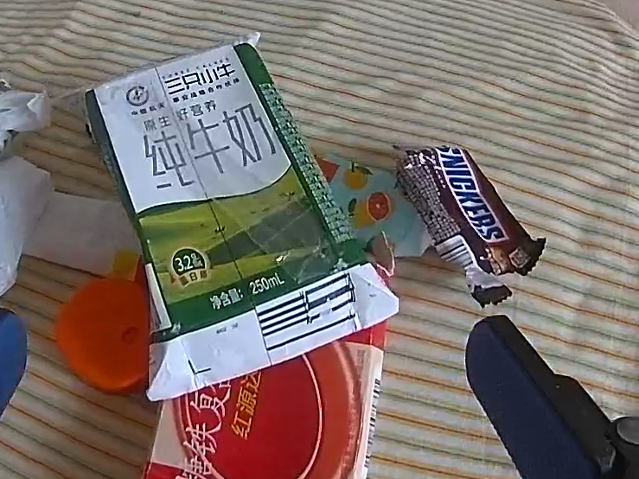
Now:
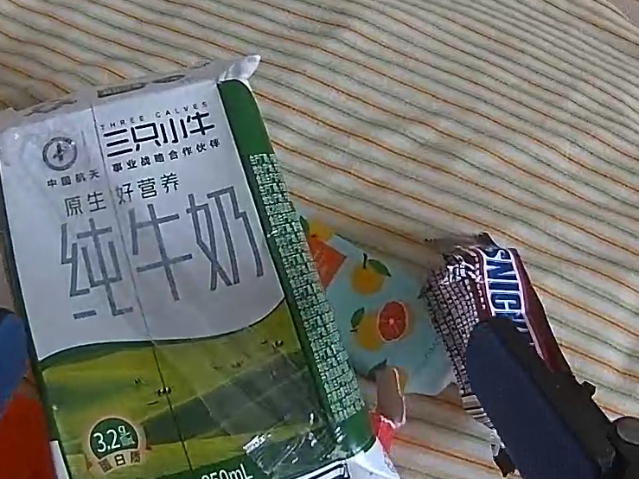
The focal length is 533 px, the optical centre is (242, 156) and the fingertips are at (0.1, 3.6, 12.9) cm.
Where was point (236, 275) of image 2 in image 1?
[258, 155]
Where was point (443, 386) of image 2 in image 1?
[423, 249]
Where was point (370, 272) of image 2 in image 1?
[357, 174]
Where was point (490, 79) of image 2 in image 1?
[439, 42]
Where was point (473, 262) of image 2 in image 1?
[429, 154]
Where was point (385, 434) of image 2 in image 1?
[381, 274]
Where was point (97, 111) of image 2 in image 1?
[159, 69]
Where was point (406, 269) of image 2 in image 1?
[384, 172]
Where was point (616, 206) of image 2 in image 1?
[555, 120]
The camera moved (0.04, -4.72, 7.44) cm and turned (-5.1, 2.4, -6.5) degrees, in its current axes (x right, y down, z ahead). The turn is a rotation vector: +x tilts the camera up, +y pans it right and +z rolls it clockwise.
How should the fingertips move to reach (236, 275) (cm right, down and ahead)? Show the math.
Match in image 1: (258, 155)
Lens distortion: small
Without the rotation = (258, 155) rotated by (5.1, -2.4, 6.5) degrees = (238, 108)
Shift in y = 108 − 275 = -167 px
Pixels from centre = 108 − 156 = -48 px
Depth = (focal length × move down − pixels from centre × move ahead) ÷ shift = (533 × (-4.72) − (-48) × 7.44) ÷ (-167) = (-2515.76 − (-357.12)) ÷ (-167) = -2158.64 ÷ (-167) = 12.9 cm
Right of the camera = (x − centre x) × depth ÷ focal length = (236 − 242) × 12.9 ÷ 533 = -0.1 cm
Down from the camera = (y − centre y) × depth ÷ focal length = (275 − 156) × 12.9 ÷ 533 = 2.9 cm
From the fingertips = (right, down, depth) − fingertips = (-0.1, 2.9, 12.9) − (0.1, 3.6, 12.9) = (-0.2, -0.7, 0.0) cm
Between the fingers? yes
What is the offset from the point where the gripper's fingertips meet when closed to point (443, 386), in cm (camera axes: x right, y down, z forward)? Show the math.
Match in image 1: (423, 249)
Lens distortion: too large to triangulate
Estimated depth ≈ 15.7 cm
Right of the camera ≈ 6.7 cm
Down from the camera ≈ 7.7 cm
From the fingertips = (right, down, depth) − fingertips = (6.7, 7.7, 15.7) − (0.1, 3.6, 12.9) = (6.6, 4.1, 2.8) cm
Between the fingers? no
